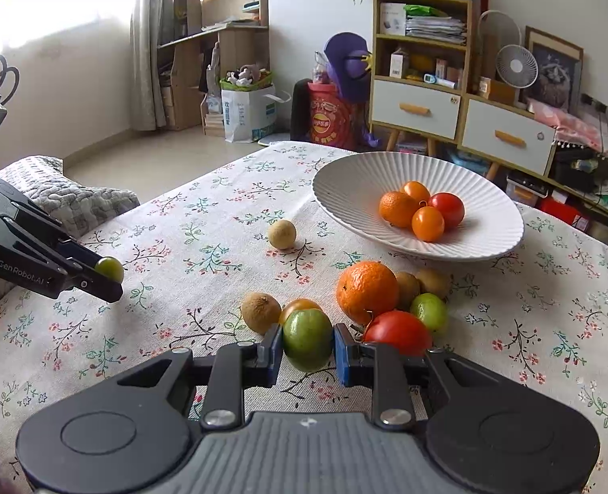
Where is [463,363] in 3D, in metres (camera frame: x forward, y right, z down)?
(0.075, 0.048, 0.035)

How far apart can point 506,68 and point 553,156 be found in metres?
0.39

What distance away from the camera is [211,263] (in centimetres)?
24.9

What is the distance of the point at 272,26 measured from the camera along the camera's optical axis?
1.42 metres

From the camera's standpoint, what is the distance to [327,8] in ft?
3.83

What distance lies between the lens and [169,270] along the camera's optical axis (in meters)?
0.24

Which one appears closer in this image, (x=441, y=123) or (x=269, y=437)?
(x=269, y=437)

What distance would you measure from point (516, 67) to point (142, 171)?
178.6 cm

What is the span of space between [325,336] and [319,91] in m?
1.35

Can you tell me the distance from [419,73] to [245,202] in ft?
3.59

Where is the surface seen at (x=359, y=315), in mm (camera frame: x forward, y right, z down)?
(178, 34, 42)

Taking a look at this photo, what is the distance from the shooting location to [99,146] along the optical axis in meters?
1.75

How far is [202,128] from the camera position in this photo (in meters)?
1.94

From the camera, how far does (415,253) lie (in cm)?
18.8

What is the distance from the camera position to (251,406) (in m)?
0.15

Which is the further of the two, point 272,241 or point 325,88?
point 325,88

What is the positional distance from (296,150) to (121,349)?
0.40 m

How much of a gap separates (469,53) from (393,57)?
0.31 m

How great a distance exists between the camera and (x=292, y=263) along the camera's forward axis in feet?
0.81

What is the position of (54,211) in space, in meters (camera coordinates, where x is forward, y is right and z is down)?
(0.265, -0.302, -0.047)

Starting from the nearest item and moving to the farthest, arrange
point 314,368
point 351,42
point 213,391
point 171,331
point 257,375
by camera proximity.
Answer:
1. point 213,391
2. point 257,375
3. point 314,368
4. point 171,331
5. point 351,42

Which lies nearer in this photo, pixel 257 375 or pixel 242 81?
pixel 257 375

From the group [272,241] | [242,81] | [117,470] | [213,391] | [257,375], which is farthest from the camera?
[242,81]
